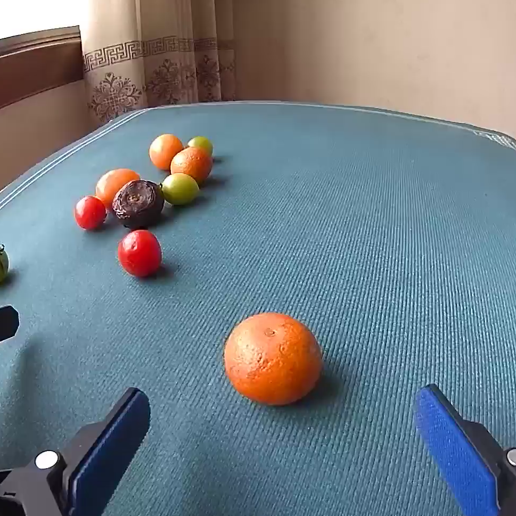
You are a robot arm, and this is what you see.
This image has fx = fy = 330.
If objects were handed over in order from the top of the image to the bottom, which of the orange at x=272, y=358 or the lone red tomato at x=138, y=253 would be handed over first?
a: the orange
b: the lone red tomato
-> b: the lone red tomato
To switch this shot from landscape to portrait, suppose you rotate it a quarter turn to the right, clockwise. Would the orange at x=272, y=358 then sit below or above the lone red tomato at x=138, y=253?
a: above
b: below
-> b: below
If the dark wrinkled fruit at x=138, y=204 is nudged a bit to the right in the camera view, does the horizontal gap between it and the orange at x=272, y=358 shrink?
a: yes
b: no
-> a: yes
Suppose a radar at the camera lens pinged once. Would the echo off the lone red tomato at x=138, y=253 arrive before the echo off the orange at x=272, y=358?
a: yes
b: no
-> b: no
